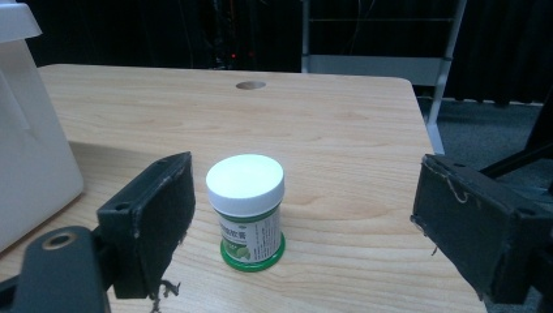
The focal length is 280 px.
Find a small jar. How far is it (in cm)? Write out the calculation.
Position in the image: (244, 180)
Edges: (244, 154), (246, 270)
Span in the image = √((246 - 244)² + (270 - 154)²) = 116 px
Real span ≈ 6.5 cm
Distance = focal length × real span / span in the image = 280 × 6.5 / 116 = 15.7 cm
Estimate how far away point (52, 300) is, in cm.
4.5
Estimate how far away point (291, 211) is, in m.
0.20
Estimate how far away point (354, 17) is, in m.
1.76
